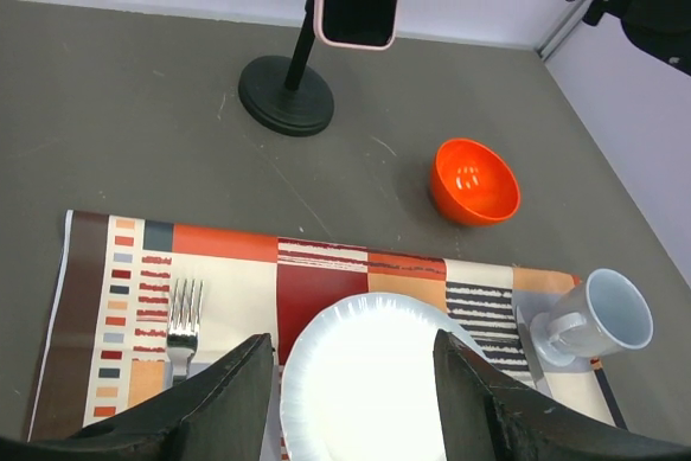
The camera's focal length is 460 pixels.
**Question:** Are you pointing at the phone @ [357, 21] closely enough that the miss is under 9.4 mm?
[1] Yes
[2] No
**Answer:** 2

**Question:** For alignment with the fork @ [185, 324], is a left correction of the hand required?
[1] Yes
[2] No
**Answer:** 1

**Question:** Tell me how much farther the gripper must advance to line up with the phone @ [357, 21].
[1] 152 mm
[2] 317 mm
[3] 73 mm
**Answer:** 2

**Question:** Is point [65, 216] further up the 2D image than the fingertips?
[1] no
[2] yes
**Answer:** 2

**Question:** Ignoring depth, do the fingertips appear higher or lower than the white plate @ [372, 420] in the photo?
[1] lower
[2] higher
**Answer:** 2

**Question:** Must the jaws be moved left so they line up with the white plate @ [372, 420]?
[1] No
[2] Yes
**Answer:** 1

